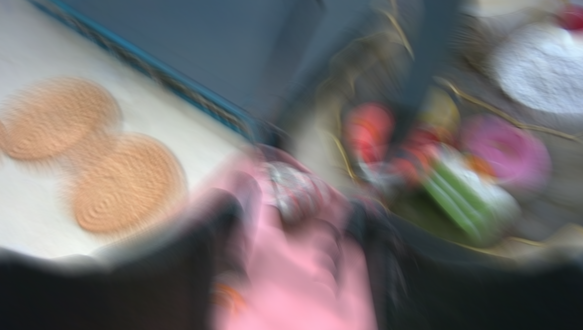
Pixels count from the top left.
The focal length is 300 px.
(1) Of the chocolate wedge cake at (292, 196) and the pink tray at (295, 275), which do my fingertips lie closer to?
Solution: The chocolate wedge cake is nearest.
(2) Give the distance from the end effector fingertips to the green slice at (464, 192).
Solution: Approximately 0.149 m.
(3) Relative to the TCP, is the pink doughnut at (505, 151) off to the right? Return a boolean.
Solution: true
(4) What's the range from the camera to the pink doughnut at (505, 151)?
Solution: About 0.258 m.
